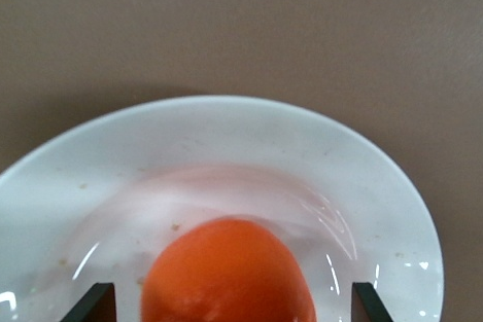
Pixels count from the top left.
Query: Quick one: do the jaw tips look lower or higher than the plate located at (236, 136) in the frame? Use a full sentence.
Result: The jaw tips are lower in the frame.
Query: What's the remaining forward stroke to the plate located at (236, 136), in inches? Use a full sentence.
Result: Moving straight along its axis, the tool tip reaches the level of the plate located at (236, 136) after 0.2 in.
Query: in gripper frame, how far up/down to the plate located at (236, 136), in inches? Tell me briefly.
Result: It's 2.5 in up in the gripper's frame.
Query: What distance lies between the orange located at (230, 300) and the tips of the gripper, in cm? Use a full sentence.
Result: Distance from the claw tips to the orange located at (230, 300) is estimated at 1.9 cm.
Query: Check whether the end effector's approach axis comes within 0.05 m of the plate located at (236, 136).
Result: No
